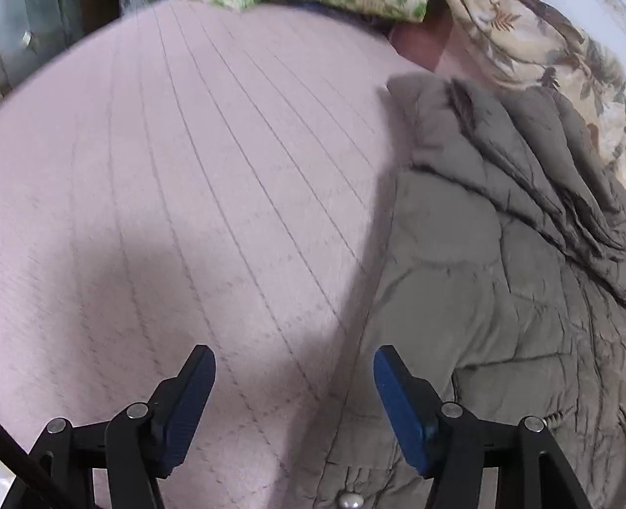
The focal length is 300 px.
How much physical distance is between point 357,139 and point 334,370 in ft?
0.66

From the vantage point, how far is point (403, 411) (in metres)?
0.08

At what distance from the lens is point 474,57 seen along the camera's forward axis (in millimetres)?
425

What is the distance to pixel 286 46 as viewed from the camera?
0.35 meters

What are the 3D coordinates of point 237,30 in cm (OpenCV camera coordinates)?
(-10.7, -34.4, 35.3)

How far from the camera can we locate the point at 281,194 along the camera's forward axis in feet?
0.66

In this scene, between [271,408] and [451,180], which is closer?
[271,408]

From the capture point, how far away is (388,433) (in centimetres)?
11.7

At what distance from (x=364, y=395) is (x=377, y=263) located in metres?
0.09

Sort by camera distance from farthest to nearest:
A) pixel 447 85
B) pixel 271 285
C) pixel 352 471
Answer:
pixel 447 85, pixel 271 285, pixel 352 471

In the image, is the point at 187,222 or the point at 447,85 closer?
the point at 187,222

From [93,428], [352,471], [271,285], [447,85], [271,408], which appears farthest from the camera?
[447,85]

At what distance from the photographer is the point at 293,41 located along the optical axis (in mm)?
363

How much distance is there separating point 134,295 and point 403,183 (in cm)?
19.2

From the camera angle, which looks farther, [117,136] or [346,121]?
[346,121]

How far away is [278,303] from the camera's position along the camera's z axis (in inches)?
6.32

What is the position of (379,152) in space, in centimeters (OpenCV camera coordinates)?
(6.1, -9.3, 25.9)

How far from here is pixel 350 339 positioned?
160mm

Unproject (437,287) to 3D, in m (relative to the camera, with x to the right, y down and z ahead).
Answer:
(0.072, 0.018, 0.162)

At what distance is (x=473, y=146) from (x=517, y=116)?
0.325 ft

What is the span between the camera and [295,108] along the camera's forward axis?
263mm

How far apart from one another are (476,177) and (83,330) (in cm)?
28.8

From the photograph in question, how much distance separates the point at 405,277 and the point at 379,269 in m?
0.03
